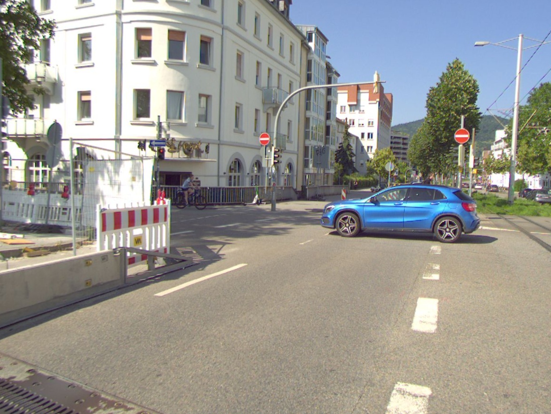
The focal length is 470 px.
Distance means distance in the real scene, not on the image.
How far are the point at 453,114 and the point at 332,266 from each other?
27.1 metres

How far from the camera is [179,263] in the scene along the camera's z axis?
26.3 ft

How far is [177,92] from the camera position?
92.1ft

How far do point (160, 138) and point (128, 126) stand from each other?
6.47 meters

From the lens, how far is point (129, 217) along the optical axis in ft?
24.0

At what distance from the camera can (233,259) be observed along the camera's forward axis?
8912 mm

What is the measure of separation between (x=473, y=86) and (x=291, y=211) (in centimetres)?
1681

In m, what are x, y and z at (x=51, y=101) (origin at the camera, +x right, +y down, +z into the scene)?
(-14.40, -6.52, 29.96)

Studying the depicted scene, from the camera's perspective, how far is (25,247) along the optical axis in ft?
29.6

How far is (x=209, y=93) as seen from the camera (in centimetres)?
2910

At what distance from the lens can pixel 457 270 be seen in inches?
328

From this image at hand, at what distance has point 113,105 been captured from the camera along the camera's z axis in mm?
27563

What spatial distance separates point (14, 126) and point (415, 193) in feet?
88.9

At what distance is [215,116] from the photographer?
29.4 meters

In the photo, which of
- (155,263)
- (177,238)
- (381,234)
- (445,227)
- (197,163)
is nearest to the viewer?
(155,263)

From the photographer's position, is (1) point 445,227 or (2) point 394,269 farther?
(1) point 445,227

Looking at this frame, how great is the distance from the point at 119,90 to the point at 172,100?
304 cm

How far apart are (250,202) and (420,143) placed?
1733 inches

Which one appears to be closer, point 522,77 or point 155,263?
point 155,263

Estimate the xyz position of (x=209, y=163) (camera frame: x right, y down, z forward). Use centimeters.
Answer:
(-414, -260, 2928)

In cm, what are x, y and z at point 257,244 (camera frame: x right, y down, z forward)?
(-43, 84, 1114)

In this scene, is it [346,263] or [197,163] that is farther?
[197,163]

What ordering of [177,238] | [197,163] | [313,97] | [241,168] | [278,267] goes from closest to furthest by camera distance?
[278,267]
[177,238]
[197,163]
[241,168]
[313,97]
